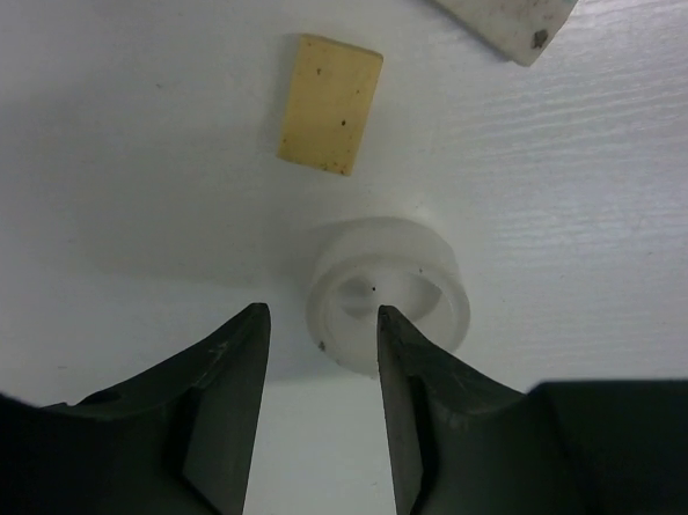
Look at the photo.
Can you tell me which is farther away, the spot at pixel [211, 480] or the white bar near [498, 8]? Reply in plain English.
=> Of the spot at pixel [211, 480] and the white bar near [498, 8], the more remote from the camera is the white bar near [498, 8].
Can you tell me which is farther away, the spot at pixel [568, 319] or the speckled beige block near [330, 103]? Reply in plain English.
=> Of the spot at pixel [568, 319] and the speckled beige block near [330, 103], the more remote from the camera is the spot at pixel [568, 319].
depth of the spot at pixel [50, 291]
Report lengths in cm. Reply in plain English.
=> The range from the camera to the spot at pixel [50, 291] is 16.6 cm.
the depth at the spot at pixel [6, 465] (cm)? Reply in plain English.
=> In camera coordinates, the spot at pixel [6, 465] has a depth of 3.5 cm.
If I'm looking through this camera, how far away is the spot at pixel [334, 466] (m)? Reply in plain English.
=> Along the camera's viewing axis, the spot at pixel [334, 466] is 0.208 m out.
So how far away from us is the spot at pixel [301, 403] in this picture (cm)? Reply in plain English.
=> The distance from the camera to the spot at pixel [301, 403] is 18.8 cm.
